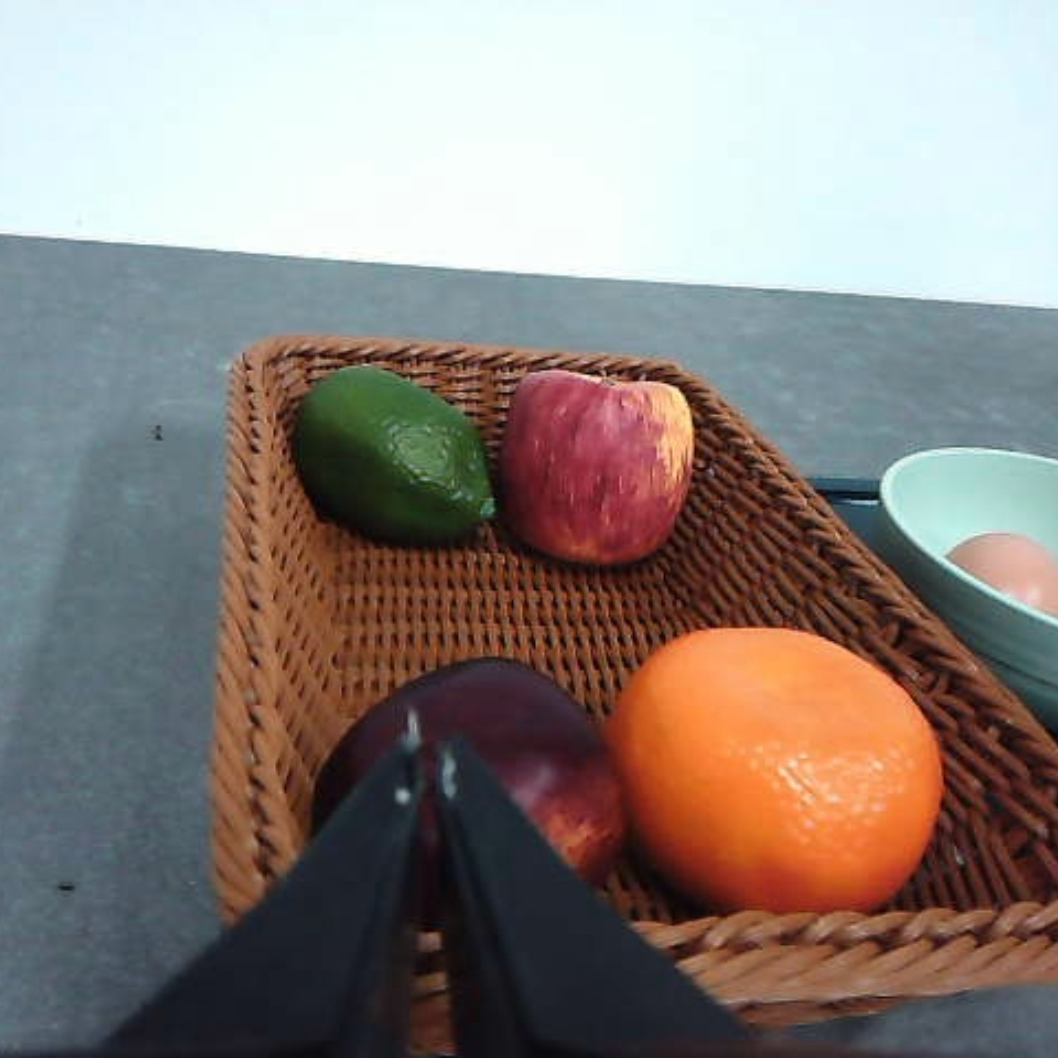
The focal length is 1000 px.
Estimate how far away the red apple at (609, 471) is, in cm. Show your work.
Actual span ≈ 6.8 cm
Edge pixels: (499, 458), (689, 481)
Span in pixels = √((689 - 499)² + (481 - 458)²) = 191 px
Distance from the camera = focal length × actual span / span in pixels = 1000 × 6.8 / 191 = 35.6 cm
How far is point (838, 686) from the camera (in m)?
0.23
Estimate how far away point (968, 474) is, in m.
0.40
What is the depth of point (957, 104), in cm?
71.8
